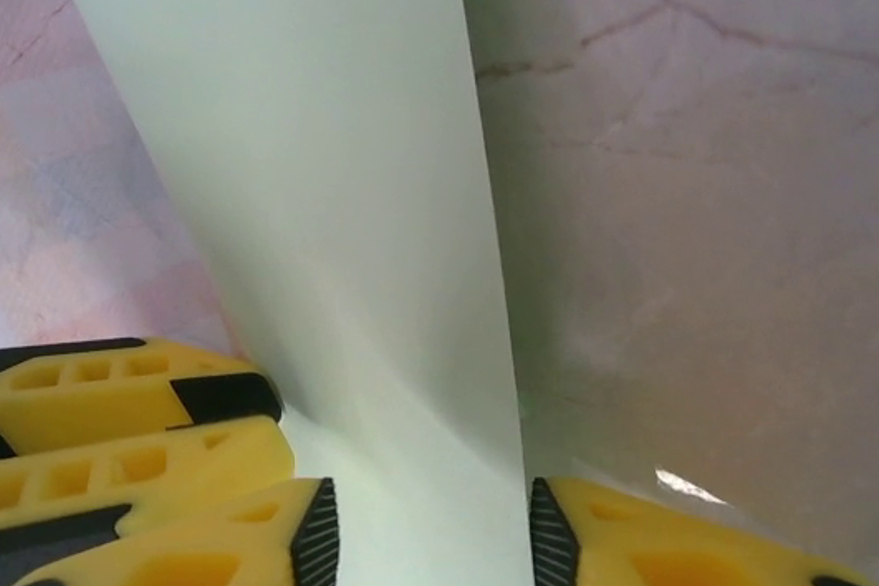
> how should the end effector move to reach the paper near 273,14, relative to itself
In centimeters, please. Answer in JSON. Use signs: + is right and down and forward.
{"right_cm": -2.4, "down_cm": -6.3, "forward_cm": 3.6}
